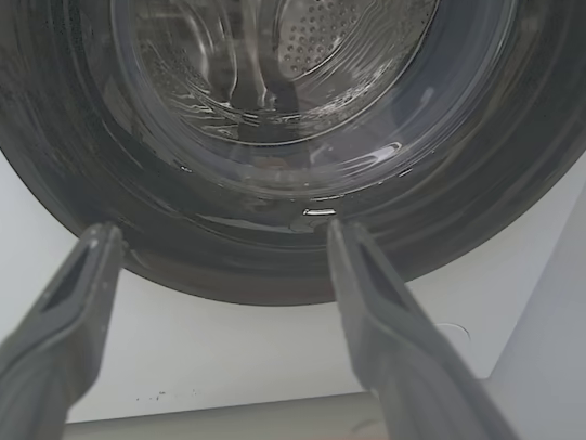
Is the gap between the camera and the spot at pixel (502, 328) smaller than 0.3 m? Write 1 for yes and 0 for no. 0
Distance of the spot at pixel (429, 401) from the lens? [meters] 0.066 m.
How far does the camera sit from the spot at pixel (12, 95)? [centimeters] 34.8 cm.
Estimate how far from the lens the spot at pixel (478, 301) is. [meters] 0.638 m.
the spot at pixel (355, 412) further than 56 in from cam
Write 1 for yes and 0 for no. 0
